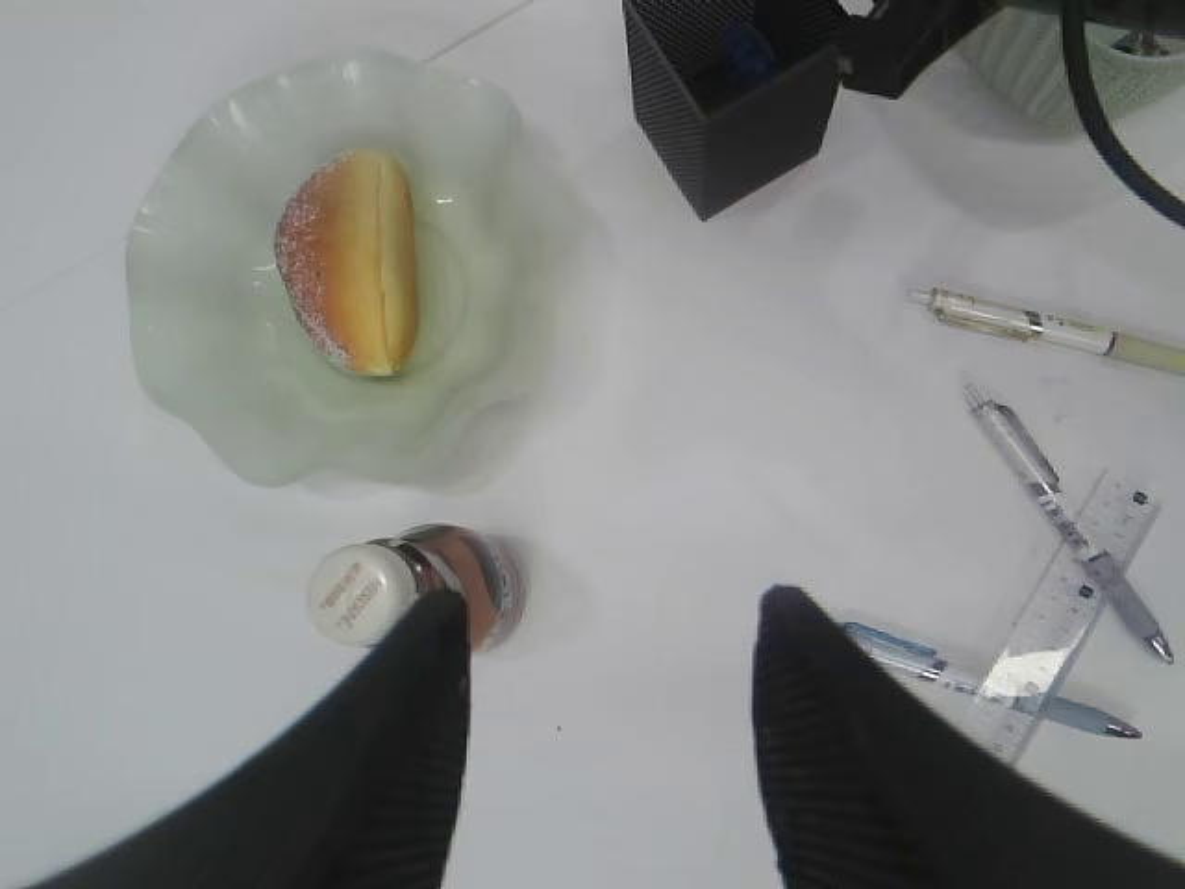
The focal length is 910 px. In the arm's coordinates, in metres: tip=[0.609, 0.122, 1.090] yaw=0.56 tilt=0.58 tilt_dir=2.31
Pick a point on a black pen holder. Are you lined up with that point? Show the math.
Black pen holder: at (734, 78)
Going straight down, the gripper lands at: (675, 615)
Error right in the picture ≈ 0.032 m
Error up in the picture ≈ 0.269 m
Picture right, in the arm's axes = (cos(yaw), sin(yaw)) = (cos(0.56), sin(0.56)) = (0.847, 0.531)
Picture up, in the arm's axes = (-sin(yaw), cos(yaw)) = (-0.531, 0.847)
Move = error right × picture right + error up × picture up = 0.032 × (0.847, 0.531) + 0.269 × (-0.531, 0.847) = (-0.116, 0.245) m
New position = tip + move = (0.609, 0.122) + (-0.116, 0.245) = (0.493, 0.367) m
Distance to move = √((-0.116)² + 0.245²) = 0.271 m
Lined up (within 0.02 m)? 0.271 ≥ 0.02, so no
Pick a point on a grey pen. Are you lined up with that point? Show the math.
Grey pen: at (997, 417)
Going straight down, the gripper lands at: (675, 615)
Error right in the picture ≈ 0.151 m
Error up in the picture ≈ 0.093 m
Picture right, in the arm's axes = (cos(yaw), sin(yaw)) = (cos(0.56), sin(0.56)) = (0.847, 0.531)
Picture up, in the arm's axes = (-sin(yaw), cos(yaw)) = (-0.531, 0.847)
Move = error right × picture right + error up × picture up = 0.151 × (0.847, 0.531) + 0.093 × (-0.531, 0.847) = (0.079, 0.159) m
New position = tip + move = (0.609, 0.122) + (0.079, 0.159) = (0.688, 0.281) m
Distance to move = √(0.079² + 0.159²) = 0.178 m
Lined up (within 0.02 m)? 0.178 ≥ 0.02, so no
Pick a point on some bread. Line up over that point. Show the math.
Bread: at (347, 226)
Going straight down, the gripper lands at: (675, 615)
Error right in the picture ≈ -0.150 m
Error up in the picture ≈ 0.177 m
Picture right, in the arm's axes = (cos(yaw), sin(yaw)) = (cos(0.56), sin(0.56)) = (0.847, 0.531)
Picture up, in the arm's axes = (-sin(yaw), cos(yaw)) = (-0.531, 0.847)
Move = error right × picture right + error up × picture up = -0.150 × (0.847, 0.531) + 0.177 × (-0.531, 0.847) = (-0.221, 0.070) m
New position = tip + move = (0.609, 0.122) + (-0.221, 0.070) = (0.388, 0.192) m
Distance to move = √((-0.221)² + 0.070²) = 0.232 m
Lined up to begin with (within 0.02 m)? 0.232 ≥ 0.02, so no
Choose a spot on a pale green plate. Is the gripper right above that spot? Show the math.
Pale green plate: at (224, 352)
Going straight down, the gripper lands at: (675, 615)
Error right in the picture ≈ -0.224 m
Error up in the picture ≈ 0.126 m
Picture right, in the arm's axes = (cos(yaw), sin(yaw)) = (cos(0.56), sin(0.56)) = (0.847, 0.531)
Picture up, in the arm's axes = (-sin(yaw), cos(yaw)) = (-0.531, 0.847)
Move = error right × picture right + error up × picture up = -0.224 × (0.847, 0.531) + 0.126 × (-0.531, 0.847) = (-0.257, -0.012) m
New position = tip + move = (0.609, 0.122) + (-0.257, -0.012) = (0.352, 0.110) m
Distance to move = √((-0.257)² + (-0.012)²) = 0.257 m
Lined up (within 0.02 m)? 0.257 ≥ 0.02, so no
